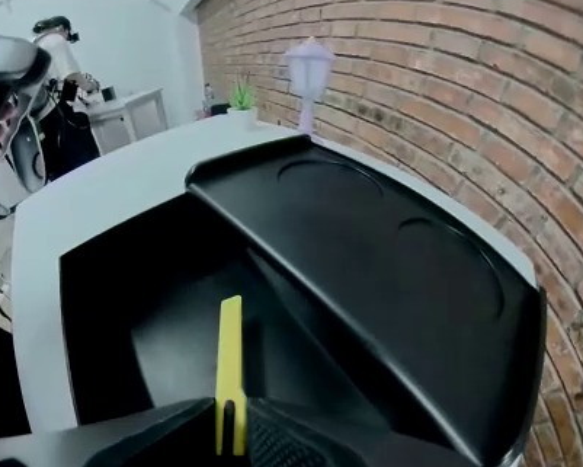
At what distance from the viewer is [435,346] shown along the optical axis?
3.36 inches

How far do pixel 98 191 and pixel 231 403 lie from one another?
37.6 centimetres

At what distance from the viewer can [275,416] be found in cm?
6.7

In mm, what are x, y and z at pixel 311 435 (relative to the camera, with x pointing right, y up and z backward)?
(10, -63, -53)

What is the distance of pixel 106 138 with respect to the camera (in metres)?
1.532

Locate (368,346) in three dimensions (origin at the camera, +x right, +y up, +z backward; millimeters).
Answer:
(34, -45, -84)

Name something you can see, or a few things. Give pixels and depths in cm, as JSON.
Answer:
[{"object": "yellow utility knife", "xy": [231, 373], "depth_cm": 9.8}, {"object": "black box", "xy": [165, 332], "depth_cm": 12.7}]

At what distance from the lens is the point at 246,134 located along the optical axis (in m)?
0.463

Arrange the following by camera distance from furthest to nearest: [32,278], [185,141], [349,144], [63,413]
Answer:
1. [349,144]
2. [185,141]
3. [32,278]
4. [63,413]

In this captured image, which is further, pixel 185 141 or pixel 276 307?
pixel 185 141

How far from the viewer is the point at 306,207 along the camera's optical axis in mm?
147

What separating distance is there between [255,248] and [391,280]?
7.3 centimetres

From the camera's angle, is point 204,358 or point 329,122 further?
point 329,122

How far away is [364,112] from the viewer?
2.106 ft

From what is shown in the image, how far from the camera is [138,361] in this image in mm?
107

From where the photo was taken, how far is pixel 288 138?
8.20 inches

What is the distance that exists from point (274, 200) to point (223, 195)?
35 mm

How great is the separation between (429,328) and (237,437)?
0.105 meters
